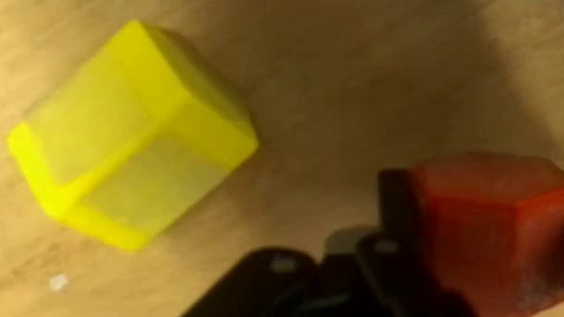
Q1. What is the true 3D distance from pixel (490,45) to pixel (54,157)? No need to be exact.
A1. 11 cm

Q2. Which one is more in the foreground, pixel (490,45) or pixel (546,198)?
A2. pixel (546,198)

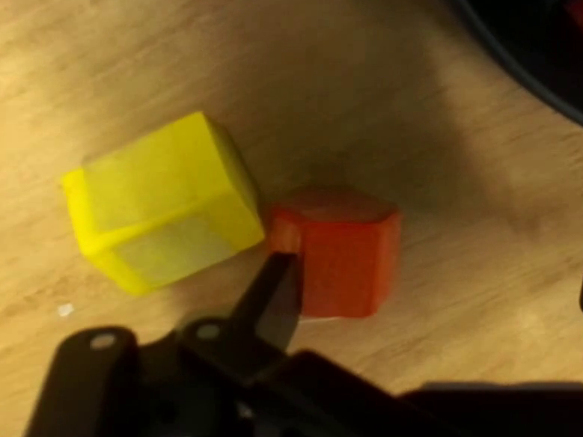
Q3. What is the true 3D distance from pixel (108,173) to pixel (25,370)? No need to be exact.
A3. 9 cm

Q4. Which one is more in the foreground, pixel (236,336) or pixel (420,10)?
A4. pixel (236,336)

